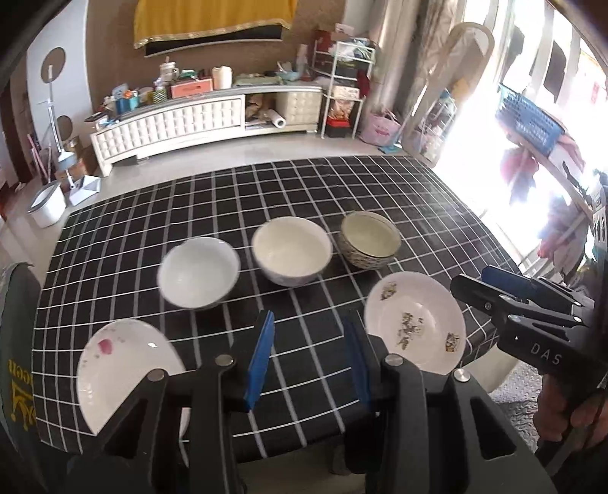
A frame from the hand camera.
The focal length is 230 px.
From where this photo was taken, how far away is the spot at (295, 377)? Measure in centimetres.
26.4 cm, roughly.
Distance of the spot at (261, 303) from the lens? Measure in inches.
12.7 in or so.
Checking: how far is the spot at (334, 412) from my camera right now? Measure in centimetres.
It's roughly 23.7 cm from the lens.
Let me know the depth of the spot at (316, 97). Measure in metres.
Estimated at 1.454 m.
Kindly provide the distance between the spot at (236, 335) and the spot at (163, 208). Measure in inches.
Roughly 12.6 in in a straight line.
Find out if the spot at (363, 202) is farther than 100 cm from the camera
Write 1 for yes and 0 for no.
0
